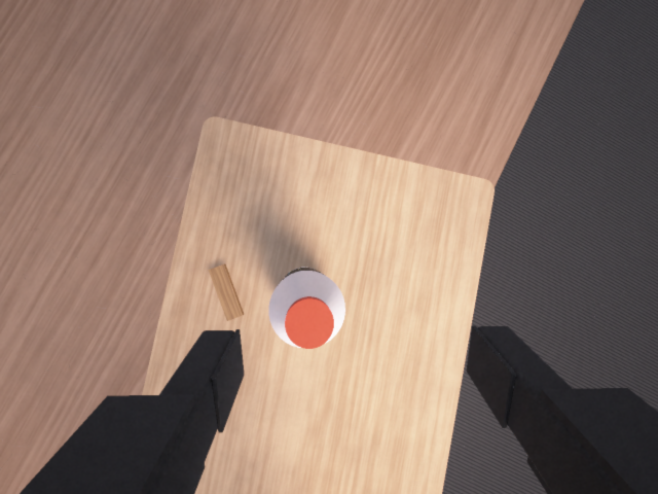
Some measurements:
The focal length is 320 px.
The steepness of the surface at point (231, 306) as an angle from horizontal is 1°.
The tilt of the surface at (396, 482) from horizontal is 0°.
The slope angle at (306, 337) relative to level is 0°.
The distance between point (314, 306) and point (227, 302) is 0.195 metres.
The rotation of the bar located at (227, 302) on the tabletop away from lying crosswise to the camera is 70°.
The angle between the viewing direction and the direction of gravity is 6°.
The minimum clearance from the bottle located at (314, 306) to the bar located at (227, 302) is 0.043 metres.
